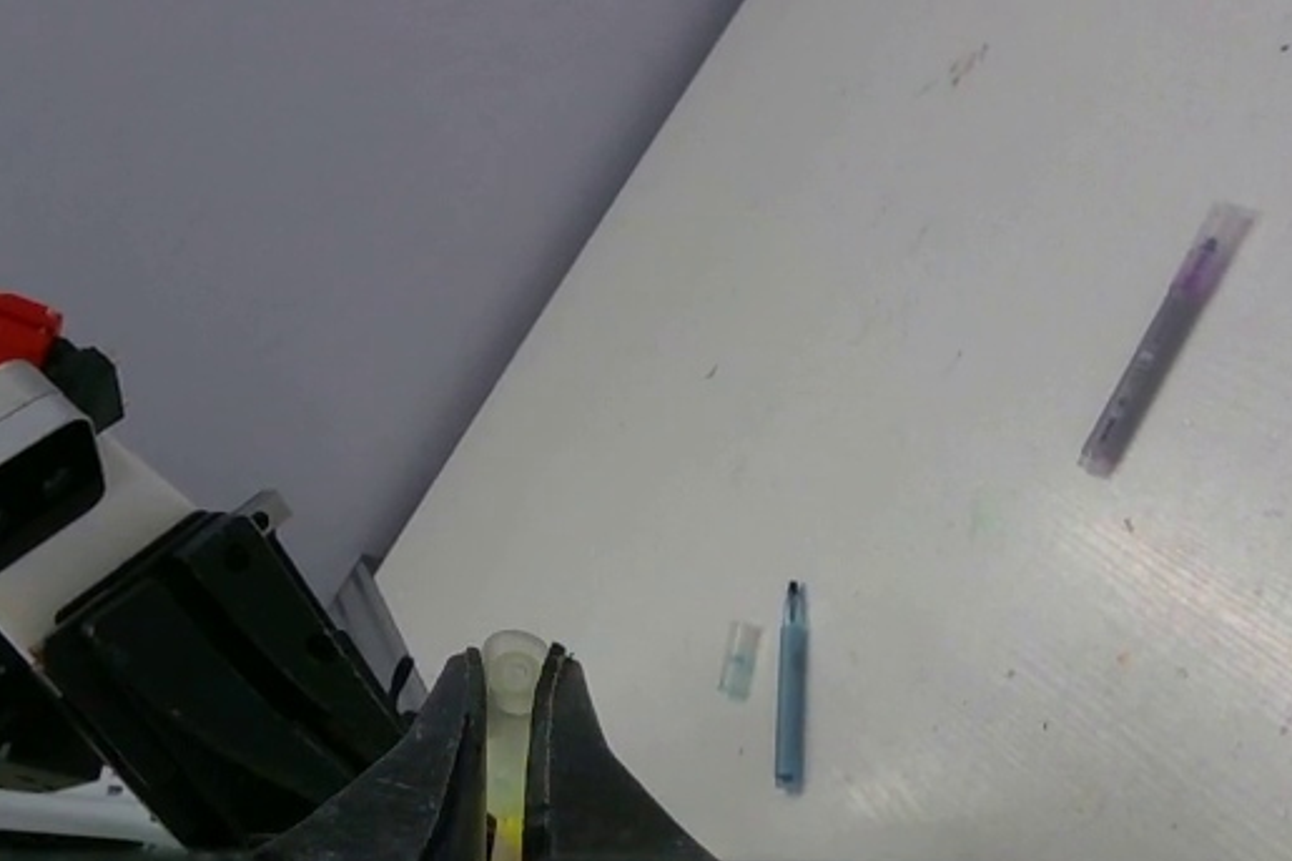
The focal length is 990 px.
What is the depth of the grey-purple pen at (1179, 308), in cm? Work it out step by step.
Physical span ≈ 12.4 cm
Endpoints: (1089, 472), (1236, 207)
Apparent span = √((1236 - 1089)² + (472 - 207)²) = 303 px
Distance from the camera = focal length × physical span / apparent span = 990 × 12.4 / 303 = 40.5 cm
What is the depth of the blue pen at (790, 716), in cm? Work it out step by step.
Physical span ≈ 10.6 cm
Endpoints: (789, 791), (794, 583)
Apparent span = √((794 - 789)² + (791 - 583)²) = 208 px
Distance from the camera = focal length × physical span / apparent span = 990 × 10.6 / 208 = 50.5 cm
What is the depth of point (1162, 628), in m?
0.37
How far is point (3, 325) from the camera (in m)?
0.25
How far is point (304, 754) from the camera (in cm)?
25.3
